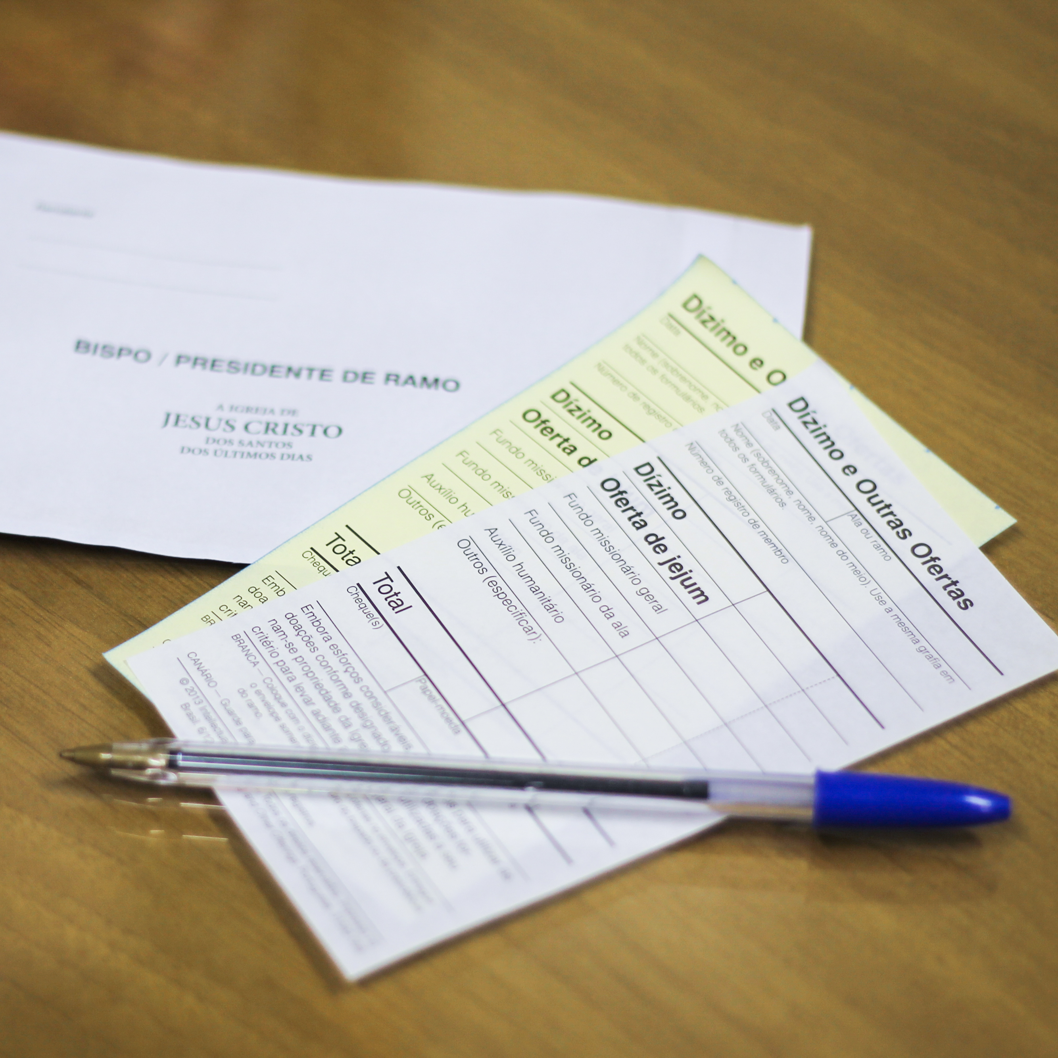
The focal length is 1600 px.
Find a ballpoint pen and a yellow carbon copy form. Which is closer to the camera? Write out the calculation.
Ballpoint pen: pixel (551, 779), depth ≈ 24.6 cm
Yellow carbon copy form: pixel (567, 435), depth ≈ 28.6 cm
Comparison: 24.6 < 28.6
Closer: ballpoint pen
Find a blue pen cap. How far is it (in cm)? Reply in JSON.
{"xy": [902, 801], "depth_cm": 24.1}
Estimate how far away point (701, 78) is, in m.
0.346
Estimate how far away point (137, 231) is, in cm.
32.1
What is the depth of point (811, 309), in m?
0.310
